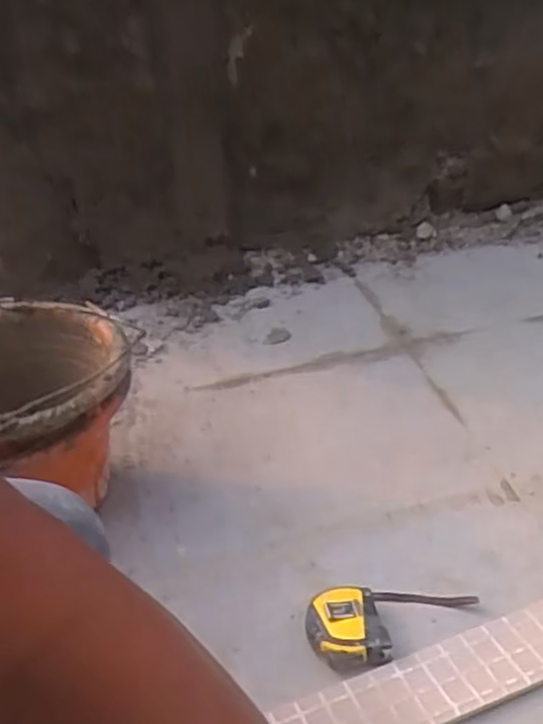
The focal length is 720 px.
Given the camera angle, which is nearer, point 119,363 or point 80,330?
point 119,363

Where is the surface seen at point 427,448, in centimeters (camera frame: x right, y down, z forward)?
(19.1, 10.7, 88.1)

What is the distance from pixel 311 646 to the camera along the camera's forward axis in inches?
26.09

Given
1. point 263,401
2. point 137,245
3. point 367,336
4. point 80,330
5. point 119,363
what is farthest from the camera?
point 137,245

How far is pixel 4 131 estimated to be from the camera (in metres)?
1.023

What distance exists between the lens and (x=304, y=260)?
1.253m

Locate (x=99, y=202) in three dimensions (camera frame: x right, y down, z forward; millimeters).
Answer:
(-260, -236, 1128)

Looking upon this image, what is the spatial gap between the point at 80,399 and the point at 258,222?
1.994ft

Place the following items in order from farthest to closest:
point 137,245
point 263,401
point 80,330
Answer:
point 137,245 > point 263,401 > point 80,330

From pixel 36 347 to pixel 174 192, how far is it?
0.411 meters

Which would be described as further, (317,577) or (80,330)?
(80,330)

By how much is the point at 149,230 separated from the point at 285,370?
34.3cm

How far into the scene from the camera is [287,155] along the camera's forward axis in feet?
3.809

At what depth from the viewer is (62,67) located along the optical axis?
0.966 metres

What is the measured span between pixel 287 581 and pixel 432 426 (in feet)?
0.984

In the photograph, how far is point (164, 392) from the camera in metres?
1.004

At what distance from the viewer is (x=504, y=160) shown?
131.8 cm

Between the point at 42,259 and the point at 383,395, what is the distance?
57.7 cm

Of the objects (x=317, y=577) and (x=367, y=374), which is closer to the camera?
(x=317, y=577)

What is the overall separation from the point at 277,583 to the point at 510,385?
445mm

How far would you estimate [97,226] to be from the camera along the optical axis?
1.151 meters

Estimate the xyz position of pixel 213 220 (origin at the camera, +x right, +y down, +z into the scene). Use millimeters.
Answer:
(-93, -221, 1189)

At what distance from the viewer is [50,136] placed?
1.040 metres
